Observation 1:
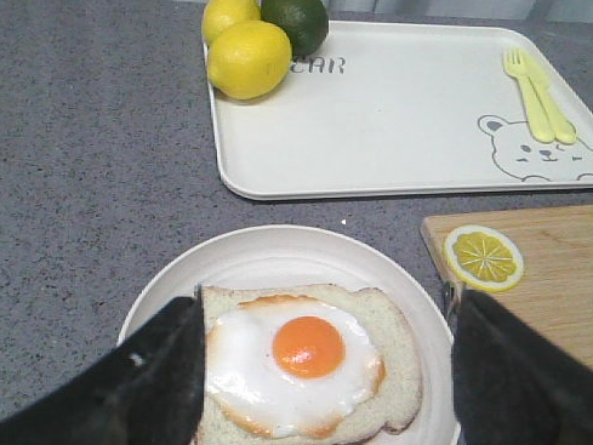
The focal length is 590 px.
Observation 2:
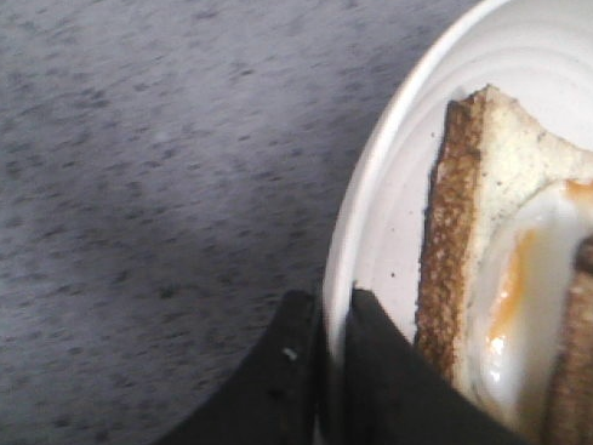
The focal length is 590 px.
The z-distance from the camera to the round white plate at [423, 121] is 15.4 centimeters.
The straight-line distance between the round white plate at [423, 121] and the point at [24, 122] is 10.7 centimeters.
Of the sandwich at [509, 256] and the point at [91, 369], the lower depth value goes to the sandwich at [509, 256].
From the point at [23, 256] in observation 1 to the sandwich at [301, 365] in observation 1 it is 19.9 centimeters.
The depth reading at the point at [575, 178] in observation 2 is 15.2 centimeters.
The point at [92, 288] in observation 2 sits 16.8 centimeters from the camera.
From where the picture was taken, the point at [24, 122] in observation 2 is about 16.4 centimeters away.
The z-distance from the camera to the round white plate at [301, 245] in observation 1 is 41.2 centimeters.
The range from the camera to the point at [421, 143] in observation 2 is 15.5 centimeters.
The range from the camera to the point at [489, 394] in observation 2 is 13.6 centimeters.
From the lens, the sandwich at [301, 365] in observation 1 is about 34.2 centimeters away.
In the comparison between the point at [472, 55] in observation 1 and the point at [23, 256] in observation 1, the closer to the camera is the point at [23, 256] in observation 1.
